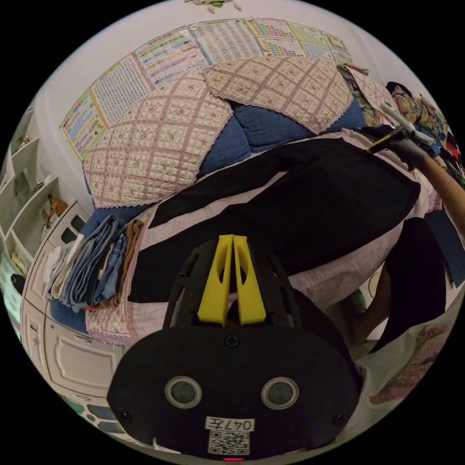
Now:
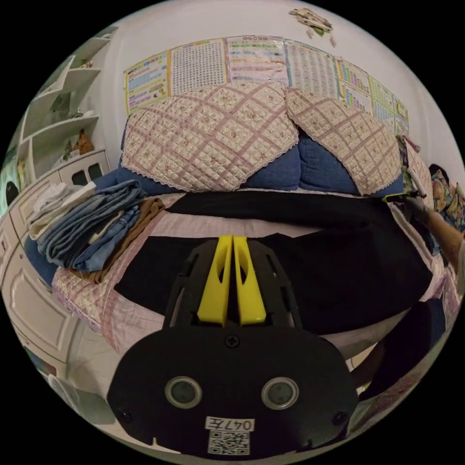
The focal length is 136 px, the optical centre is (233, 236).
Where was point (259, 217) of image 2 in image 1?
[217, 198]
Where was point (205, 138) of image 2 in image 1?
[149, 151]
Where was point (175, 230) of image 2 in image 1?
[156, 238]
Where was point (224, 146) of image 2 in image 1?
[168, 150]
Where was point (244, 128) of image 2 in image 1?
[178, 126]
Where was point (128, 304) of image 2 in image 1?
[141, 307]
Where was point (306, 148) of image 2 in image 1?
[243, 115]
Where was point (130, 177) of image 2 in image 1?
[107, 213]
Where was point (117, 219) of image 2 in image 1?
[111, 251]
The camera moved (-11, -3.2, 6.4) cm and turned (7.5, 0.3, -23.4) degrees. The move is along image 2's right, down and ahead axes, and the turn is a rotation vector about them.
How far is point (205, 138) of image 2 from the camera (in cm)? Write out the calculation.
Match in image 1: (149, 151)
Lens distortion: too large to triangulate
Depth by eye ≈ 56.3 cm
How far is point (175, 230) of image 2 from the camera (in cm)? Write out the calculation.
Match in image 1: (156, 238)
Lens distortion: too large to triangulate
Depth by eye ≈ 43.1 cm
